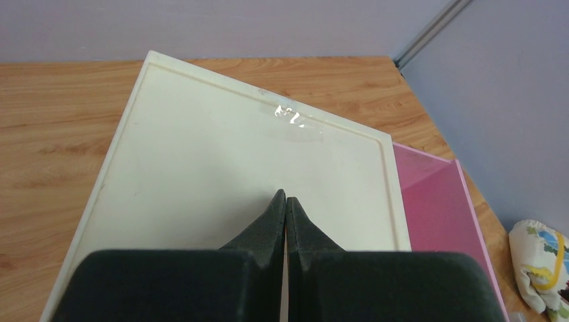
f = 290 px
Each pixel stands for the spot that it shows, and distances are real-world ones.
Please estimate how far the spot at 410,104 lies from the spot at 18,155. Round it.
74 centimetres.
Tell me the distance between the camera and the spot at 349,72. Round it.
66 centimetres.
I need to know which of the spot at 462,153 and the spot at 198,196 is farther from the camera.
The spot at 462,153.
Let me know the depth of the spot at 410,104. Round it.
72 centimetres.
From this vantage point, how far off is the spot at 18,155? Round it.
31 centimetres.
What depth does the camera see the spot at 117,13 at? Round it.
35 centimetres.
what is distance of the spot at 311,202 to the camera
Round it.
16 centimetres.
